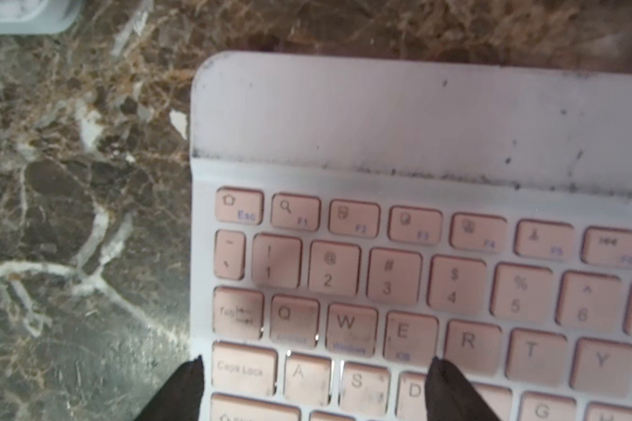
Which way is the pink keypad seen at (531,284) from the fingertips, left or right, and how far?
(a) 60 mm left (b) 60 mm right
(b) 60 mm right
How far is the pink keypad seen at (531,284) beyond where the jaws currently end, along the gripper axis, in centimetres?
1.6 cm
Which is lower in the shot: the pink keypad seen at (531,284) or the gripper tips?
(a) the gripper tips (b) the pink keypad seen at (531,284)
(a) the gripper tips
